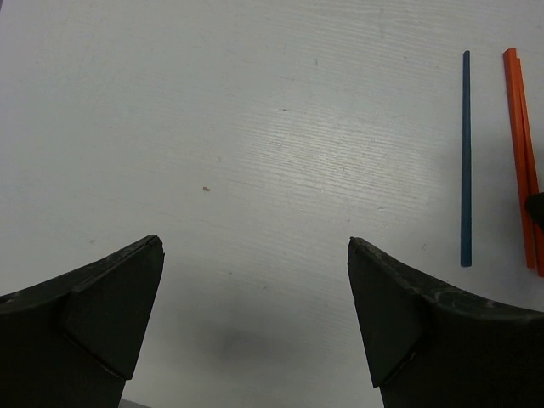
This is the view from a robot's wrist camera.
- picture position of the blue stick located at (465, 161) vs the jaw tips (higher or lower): higher
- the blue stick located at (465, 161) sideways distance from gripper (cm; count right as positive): 18
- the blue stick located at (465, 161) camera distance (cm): 29
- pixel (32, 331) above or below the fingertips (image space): below
